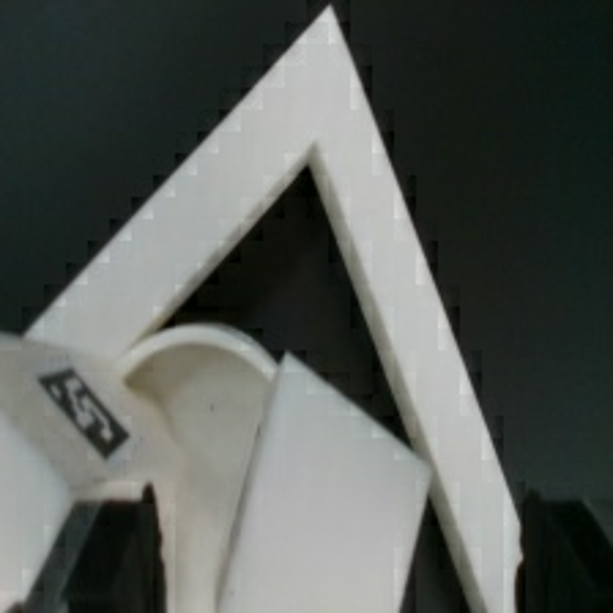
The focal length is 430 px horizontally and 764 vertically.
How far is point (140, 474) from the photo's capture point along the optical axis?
0.117 m

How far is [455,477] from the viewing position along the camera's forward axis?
0.516 feet

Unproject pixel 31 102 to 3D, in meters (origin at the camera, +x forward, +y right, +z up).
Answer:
(0.171, -0.110, 0.044)

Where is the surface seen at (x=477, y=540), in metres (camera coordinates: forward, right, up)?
(0.158, 0.061, -0.049)

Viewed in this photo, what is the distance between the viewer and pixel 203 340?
0.495 ft

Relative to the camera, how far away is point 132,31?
0.574ft

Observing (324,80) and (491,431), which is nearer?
(324,80)

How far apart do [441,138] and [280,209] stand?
7.2 cm

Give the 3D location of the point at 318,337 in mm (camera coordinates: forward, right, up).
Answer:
(183, 3, -9)

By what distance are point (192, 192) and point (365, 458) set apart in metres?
0.086

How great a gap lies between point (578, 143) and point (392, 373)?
0.108 m

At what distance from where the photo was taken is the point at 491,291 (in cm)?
19.1

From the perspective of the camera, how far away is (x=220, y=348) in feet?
0.546

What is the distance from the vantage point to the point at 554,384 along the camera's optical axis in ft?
0.637

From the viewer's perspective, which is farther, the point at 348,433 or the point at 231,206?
the point at 231,206

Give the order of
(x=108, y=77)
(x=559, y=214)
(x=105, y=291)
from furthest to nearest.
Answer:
(x=559, y=214) > (x=108, y=77) > (x=105, y=291)

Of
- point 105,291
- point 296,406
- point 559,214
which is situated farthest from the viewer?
point 559,214

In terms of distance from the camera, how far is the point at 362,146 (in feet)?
0.504

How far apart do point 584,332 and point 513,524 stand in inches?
2.82

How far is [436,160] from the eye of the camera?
18.8cm

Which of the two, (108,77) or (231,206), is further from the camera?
(108,77)

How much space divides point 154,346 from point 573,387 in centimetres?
17.8
